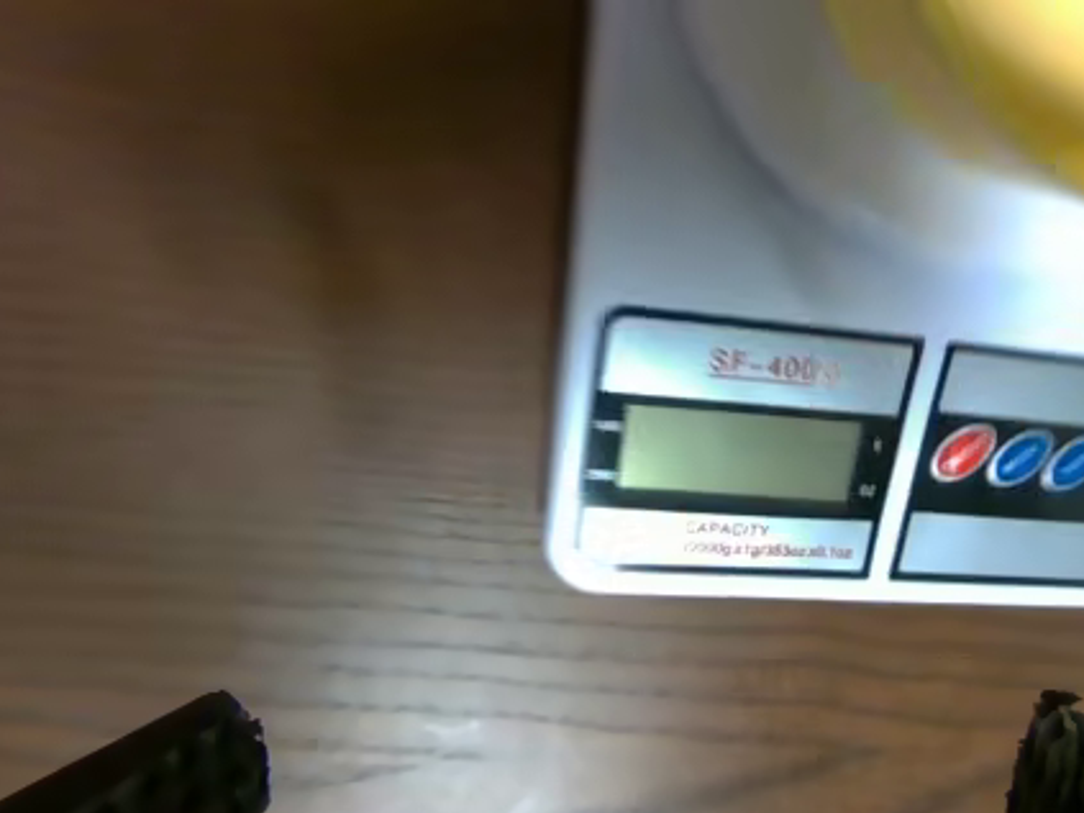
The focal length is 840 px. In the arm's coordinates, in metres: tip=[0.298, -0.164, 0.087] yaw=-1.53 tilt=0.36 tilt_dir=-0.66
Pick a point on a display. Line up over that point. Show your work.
Display: pixel (734, 452)
Where the gripper would land: (556, 554)
Gap right in the picture ~ 0.037 m
Gap up in the picture ~ 0.022 m
Picture right, in the arm's axes = (cos(yaw), sin(yaw)) = (cos(-1.53), sin(-1.53)) = (0.041, -0.999)
Picture up, in the arm's axes = (-sin(yaw), cos(yaw)) = (0.999, 0.041)
Move = gap right * picture right + gap up * picture up = 0.037 * (0.041, -0.999) + 0.022 * (0.999, 0.041) = (0.023, -0.036) m
Target = tip + move = (0.298, -0.164) + (0.023, -0.036) = (0.321, -0.200) m
Distance to move = sqrt(0.023**2 + (-0.036)**2) = 0.043 m
Lined up before the move (within 0.02 m)? 0.043 >= 0.02, so no
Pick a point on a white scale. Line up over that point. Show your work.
White scale: pixel (898, 355)
Where the gripper would land: (556, 554)
Gap right in the picture ~ 0.071 m
Gap up in the picture ~ 0.041 m
Picture right, in the arm's axes = (cos(yaw), sin(yaw)) = (cos(-1.53), sin(-1.53)) = (0.041, -0.999)
Picture up, in the arm's axes = (-sin(yaw), cos(yaw)) = (0.999, 0.041)
Move = gap right * picture right + gap up * picture up = 0.071 * (0.041, -0.999) + 0.041 * (0.999, 0.041) = (0.044, -0.069) m
Target = tip + move = (0.298, -0.164) + (0.044, -0.069) = (0.342, -0.233) m
Distance to move = sqrt(0.044**2 + (-0.069)**2) = 0.082 m
Lined up before the move (within 0.02 m)? 0.082 >= 0.02, so no
